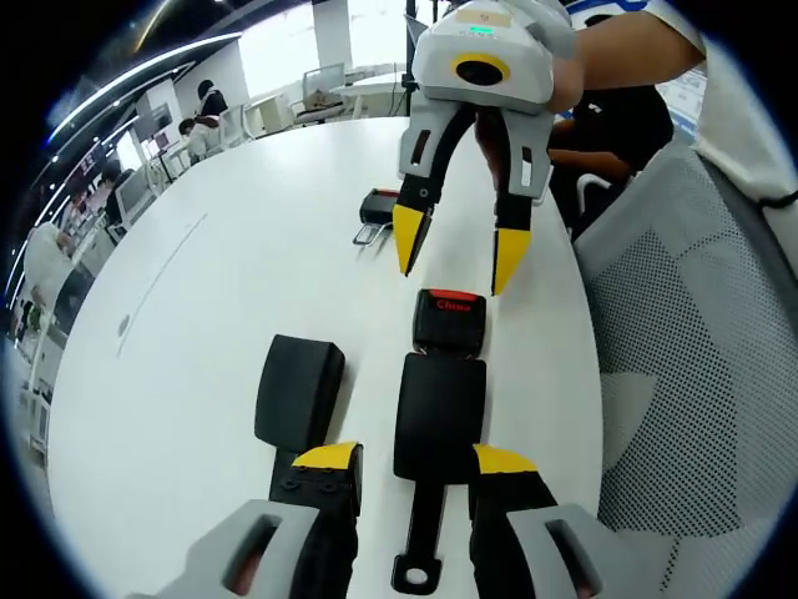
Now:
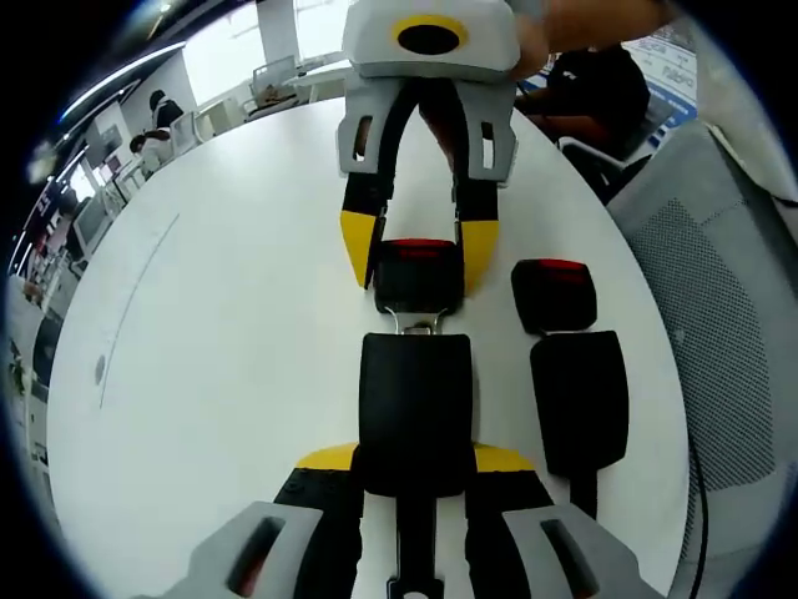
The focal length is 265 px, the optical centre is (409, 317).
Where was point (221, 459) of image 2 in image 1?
[193, 395]
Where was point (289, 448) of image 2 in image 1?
[235, 394]
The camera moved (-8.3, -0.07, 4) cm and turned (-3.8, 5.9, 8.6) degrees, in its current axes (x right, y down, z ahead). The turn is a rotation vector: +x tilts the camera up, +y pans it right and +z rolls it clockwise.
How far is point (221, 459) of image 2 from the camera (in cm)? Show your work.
Same point in image 1: (193, 395)
Lens distortion: too large to triangulate
Estimated depth ≈ 11.9 cm
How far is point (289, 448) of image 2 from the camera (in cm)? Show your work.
Same point in image 1: (235, 394)
Lens distortion: too large to triangulate
Estimated depth ≈ 12.7 cm
